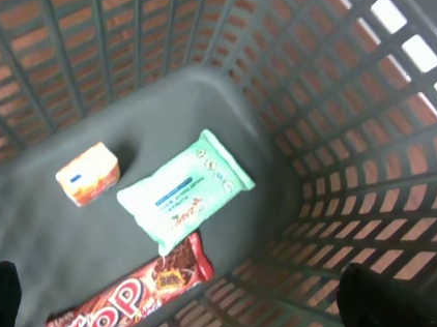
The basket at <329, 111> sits 26.9 centimeters from the gripper's fingertips.
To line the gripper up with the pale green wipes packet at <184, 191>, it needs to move 0.9 centimeters right.
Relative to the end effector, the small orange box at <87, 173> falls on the left.
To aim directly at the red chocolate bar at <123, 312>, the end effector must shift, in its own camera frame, down.
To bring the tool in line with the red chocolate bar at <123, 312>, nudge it left.
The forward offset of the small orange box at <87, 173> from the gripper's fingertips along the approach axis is 20.1 centimeters.
